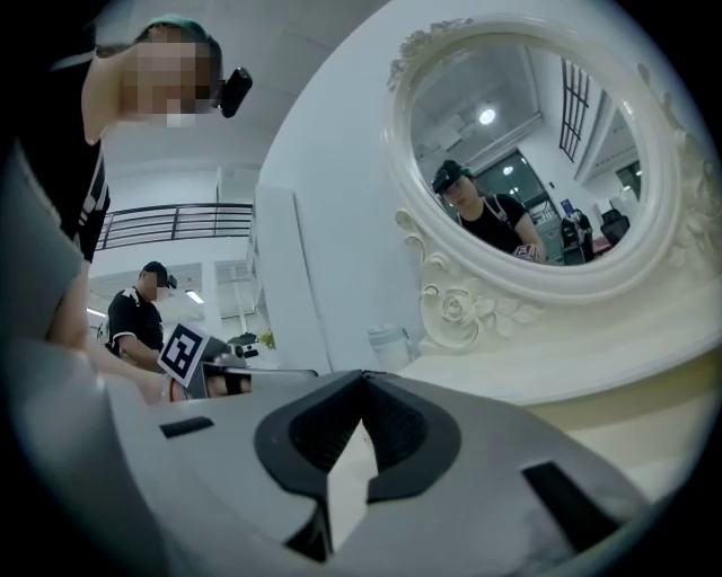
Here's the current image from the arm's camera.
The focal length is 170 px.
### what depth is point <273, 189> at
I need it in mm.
approx. 958 millimetres

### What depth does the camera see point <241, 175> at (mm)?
approx. 3507 millimetres

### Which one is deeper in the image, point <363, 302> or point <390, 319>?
point <363, 302>

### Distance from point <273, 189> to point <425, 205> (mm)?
approx. 1073 millimetres

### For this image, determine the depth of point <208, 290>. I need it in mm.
approx. 2159 millimetres

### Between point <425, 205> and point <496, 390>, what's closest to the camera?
point <496, 390>

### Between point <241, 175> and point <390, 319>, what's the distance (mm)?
approx. 5392 millimetres

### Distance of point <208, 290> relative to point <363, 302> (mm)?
approx. 2918 millimetres

